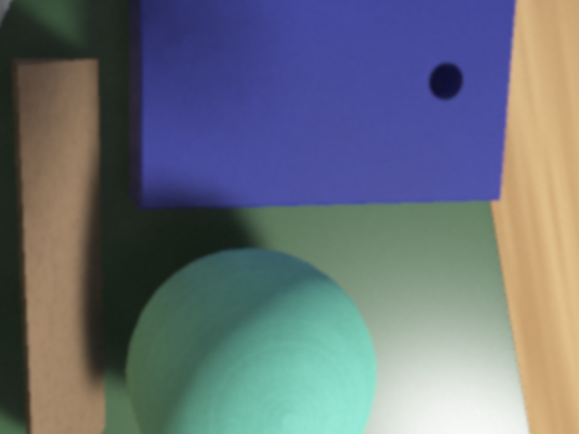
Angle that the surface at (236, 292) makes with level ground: 62°
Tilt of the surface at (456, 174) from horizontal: 0°
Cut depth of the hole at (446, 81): 0.7 cm
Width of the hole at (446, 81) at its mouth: 0.7 cm
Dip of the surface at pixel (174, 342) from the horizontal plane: 61°
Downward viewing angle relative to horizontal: 69°
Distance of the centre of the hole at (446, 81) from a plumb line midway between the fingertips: 5.9 cm
